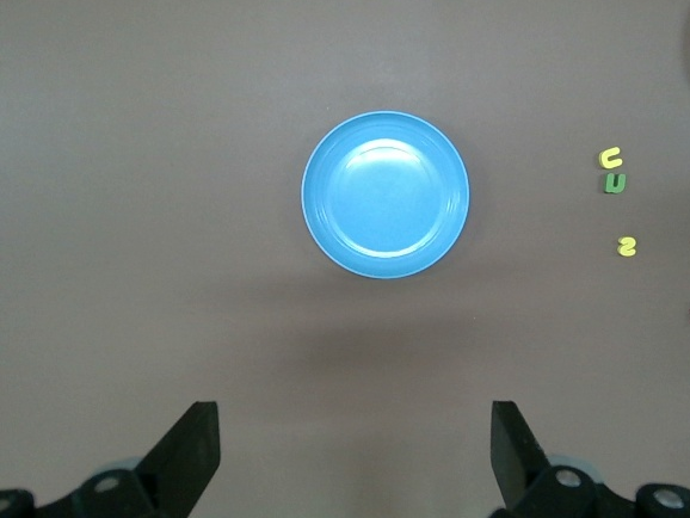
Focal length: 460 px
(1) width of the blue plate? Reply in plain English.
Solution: It measures about 19.8 centimeters.
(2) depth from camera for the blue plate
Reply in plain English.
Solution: It's about 56.2 centimeters away.
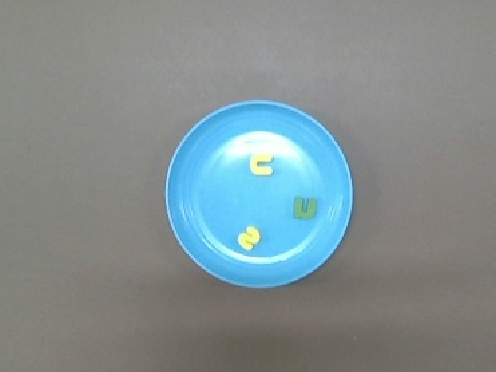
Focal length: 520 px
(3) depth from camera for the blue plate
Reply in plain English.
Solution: It's about 56.1 centimeters away.
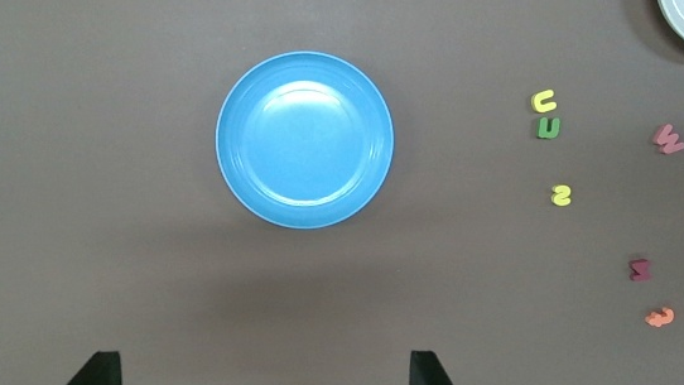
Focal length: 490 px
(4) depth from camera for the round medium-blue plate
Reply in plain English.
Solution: It's about 56.2 centimeters away.
